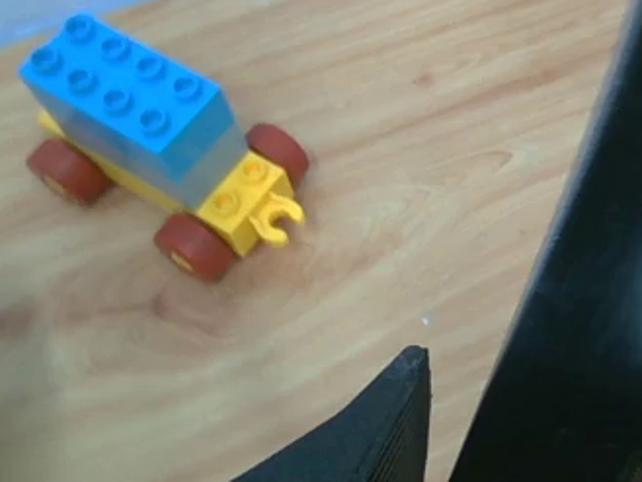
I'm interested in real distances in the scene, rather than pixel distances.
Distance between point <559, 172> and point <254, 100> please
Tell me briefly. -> Around 0.134 metres, point to point.
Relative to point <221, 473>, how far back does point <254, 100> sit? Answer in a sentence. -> The gap is 0.076 metres.
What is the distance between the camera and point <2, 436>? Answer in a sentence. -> Its depth is about 0.324 metres.
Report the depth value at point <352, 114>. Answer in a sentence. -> It's 0.366 metres away.
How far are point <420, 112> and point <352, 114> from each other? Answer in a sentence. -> I get 0.029 metres.
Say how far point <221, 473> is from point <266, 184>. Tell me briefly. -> Roughly 0.103 metres.
